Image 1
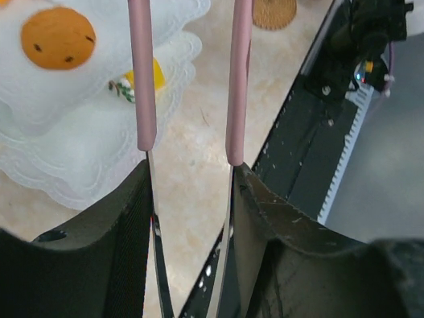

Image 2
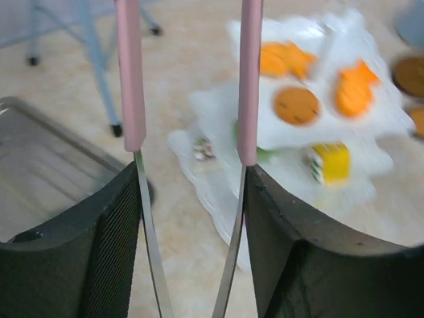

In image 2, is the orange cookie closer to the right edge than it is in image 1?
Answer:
yes
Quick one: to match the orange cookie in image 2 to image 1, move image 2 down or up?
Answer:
up
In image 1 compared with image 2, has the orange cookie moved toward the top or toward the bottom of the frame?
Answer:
toward the top
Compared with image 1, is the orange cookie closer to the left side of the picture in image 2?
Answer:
no
